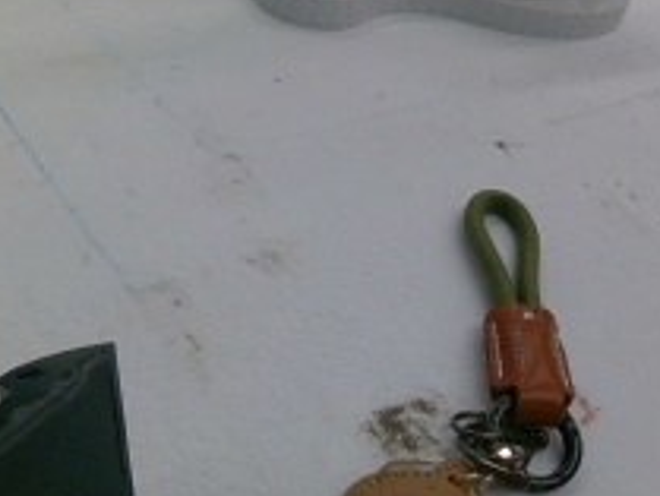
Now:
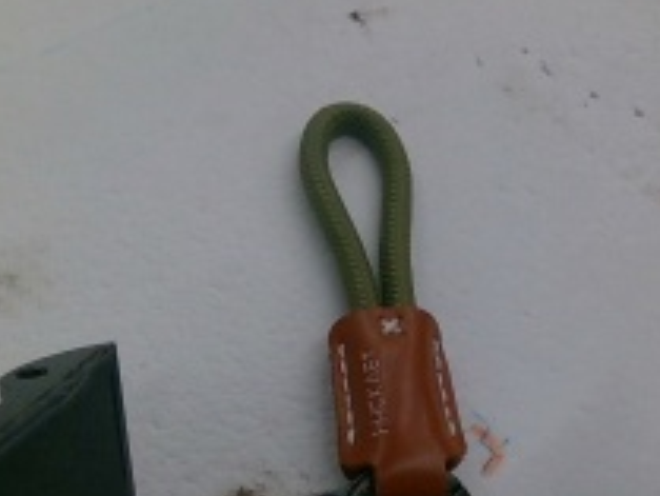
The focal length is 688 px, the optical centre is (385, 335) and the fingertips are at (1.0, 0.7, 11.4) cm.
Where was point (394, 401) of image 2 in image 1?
[529, 357]
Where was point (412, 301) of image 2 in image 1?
[539, 307]
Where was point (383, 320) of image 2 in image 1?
[523, 311]
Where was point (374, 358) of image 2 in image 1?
[517, 330]
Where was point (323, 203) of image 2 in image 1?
[481, 244]
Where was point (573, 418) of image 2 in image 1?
[645, 404]
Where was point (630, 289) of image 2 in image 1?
out of view
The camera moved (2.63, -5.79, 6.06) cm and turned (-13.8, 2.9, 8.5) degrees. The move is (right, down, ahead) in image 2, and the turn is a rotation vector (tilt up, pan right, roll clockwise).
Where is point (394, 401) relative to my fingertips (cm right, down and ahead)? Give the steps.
In image 1: (529, 357)
Lens distortion: small
Corrected for the turn = (529, 357) rotated by (13.8, -2.9, -8.5) degrees = (485, 171)
Disparity in y = 171 - 401 = -230 px
Pixels from centre = 171 - 335 = -164 px
Depth = (focal length * move down - pixels from centre * move ahead) / disparity = (688 * (-5.79) - (-164) * 6.06) / (-230) = (-3983.52 - (-993.84)) / (-230) = -2989.68 / (-230) = 13.0 cm
Right of the camera = (x - centre x) * depth / focal length = (394 - 385) * 13.0 / 688 = 0.2 cm
Down from the camera = (y - centre y) * depth / focal length = (401 - 335) * 13.0 / 688 = 1.2 cm
From the fingertips = (right, down, depth) - fingertips = (0.2, 1.2, 13.0) - (1.0, 0.7, 11.4) = (-0.8, 0.5, 1.6) cm
Between the fingers? maybe
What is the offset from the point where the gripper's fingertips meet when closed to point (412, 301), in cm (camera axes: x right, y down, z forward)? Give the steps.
In image 1: (539, 307)
Lens distortion: small
Corrected for the turn = (539, 307) rotated by (13.8, -2.9, -8.5) degrees = (490, 117)
Disparity in y = 117 - 301 = -184 px
Pixels from centre = 117 - 335 = -218 px
Depth = (focal length * move down - pixels from centre * move ahead) / disparity = (688 * (-5.79) - (-218) * 6.06) / (-184) = (-3983.52 - (-1321.08)) / (-184) = -2662.44 / (-184) = 14.5 cm
Right of the camera = (x - centre x) * depth / focal length = (412 - 385) * 14.5 / 688 = 0.6 cm
Down from the camera = (y - centre y) * depth / focal length = (301 - 335) * 14.5 / 688 = -0.7 cm
From the fingertips = (right, down, depth) - fingertips = (0.6, -0.7, 14.5) - (1.0, 0.7, 11.4) = (-0.4, -1.4, 3.1) cm
Between the fingers? no
